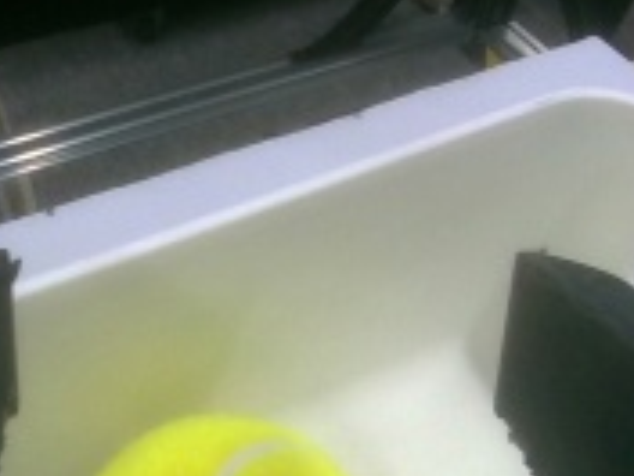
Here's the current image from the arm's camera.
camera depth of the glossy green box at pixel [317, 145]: No glossy green box visible
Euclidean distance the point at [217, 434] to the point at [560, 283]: 0.092 metres
